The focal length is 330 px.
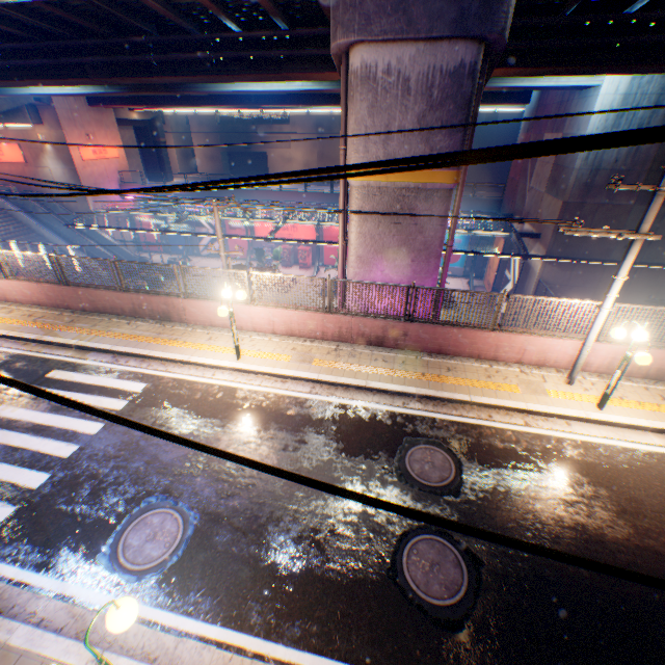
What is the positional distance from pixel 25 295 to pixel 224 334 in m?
8.61

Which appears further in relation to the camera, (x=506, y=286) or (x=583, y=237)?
(x=506, y=286)

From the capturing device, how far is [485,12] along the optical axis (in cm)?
752

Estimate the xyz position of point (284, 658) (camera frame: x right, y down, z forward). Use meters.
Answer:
(-0.67, 4.49, 4.59)

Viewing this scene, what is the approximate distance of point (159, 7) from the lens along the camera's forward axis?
33.7 ft

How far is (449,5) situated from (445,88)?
5.06 feet

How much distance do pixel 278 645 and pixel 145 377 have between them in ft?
24.9

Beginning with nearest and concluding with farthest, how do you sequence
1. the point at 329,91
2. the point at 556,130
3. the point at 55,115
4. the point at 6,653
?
the point at 6,653 < the point at 329,91 < the point at 556,130 < the point at 55,115

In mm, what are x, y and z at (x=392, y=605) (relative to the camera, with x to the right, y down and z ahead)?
(918, 4191, 5109)

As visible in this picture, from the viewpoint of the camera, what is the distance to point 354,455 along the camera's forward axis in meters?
7.47

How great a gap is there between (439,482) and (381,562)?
2.04 m

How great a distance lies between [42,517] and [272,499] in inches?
168

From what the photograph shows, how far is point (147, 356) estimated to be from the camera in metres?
10.5

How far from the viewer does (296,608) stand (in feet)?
16.6

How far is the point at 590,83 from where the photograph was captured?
48.5 feet

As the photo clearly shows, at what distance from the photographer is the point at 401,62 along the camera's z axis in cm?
833

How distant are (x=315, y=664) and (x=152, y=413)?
21.2 feet

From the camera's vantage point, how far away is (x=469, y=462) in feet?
24.0

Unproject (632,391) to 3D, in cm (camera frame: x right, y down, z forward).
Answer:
(819, 160, 909)

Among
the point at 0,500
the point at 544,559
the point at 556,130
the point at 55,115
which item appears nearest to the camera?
the point at 544,559

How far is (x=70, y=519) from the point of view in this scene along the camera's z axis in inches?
245

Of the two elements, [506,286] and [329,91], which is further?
[506,286]
